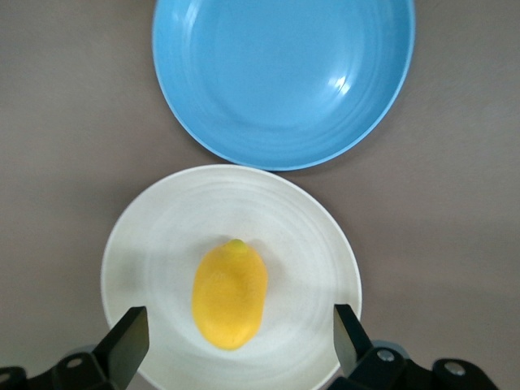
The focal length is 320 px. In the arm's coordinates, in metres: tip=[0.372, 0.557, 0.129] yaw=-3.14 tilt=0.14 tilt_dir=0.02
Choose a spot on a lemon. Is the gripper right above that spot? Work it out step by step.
Lemon: pixel (230, 284)
Where the gripper would land: (266, 248)
Offset right in the picture ≈ -0.024 m
Offset up in the picture ≈ -0.017 m
Picture right, in the arm's axes = (cos(yaw), sin(yaw)) = (cos(-3.14), sin(-3.14)) = (-1.000, -0.002)
Picture up, in the arm's axes = (-sin(yaw), cos(yaw)) = (0.002, -1.000)
Move = offset right · picture right + offset up · picture up = -0.024 · (-1.000, -0.002) + (-0.017) · (0.002, -1.000) = (0.024, 0.017) m
Goal = tip + move = (0.372, 0.557) + (0.024, 0.017) = (0.396, 0.574) m
Length of the move = √(0.024² + 0.017²) = 0.029 m
Lined up (within 0.02 m)? 0.029 ≥ 0.02, so no
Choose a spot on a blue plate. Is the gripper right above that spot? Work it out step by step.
Blue plate: pixel (279, 84)
Where the gripper would land: (266, 248)
Offset right in the picture ≈ 0.012 m
Offset up in the picture ≈ 0.139 m
Picture right, in the arm's axes = (cos(yaw), sin(yaw)) = (cos(-3.14), sin(-3.14)) = (-1.000, -0.002)
Picture up, in the arm's axes = (-sin(yaw), cos(yaw)) = (0.002, -1.000)
Move = offset right · picture right + offset up · picture up = 0.012 · (-1.000, -0.002) + 0.139 · (0.002, -1.000) = (-0.012, -0.139) m
Goal = tip + move = (0.372, 0.557) + (-0.012, -0.139) = (0.360, 0.418) m
Length of the move = √((-0.012)² + (-0.139)²) = 0.140 m
Lined up (within 0.02 m)? 0.140 ≥ 0.02, so no
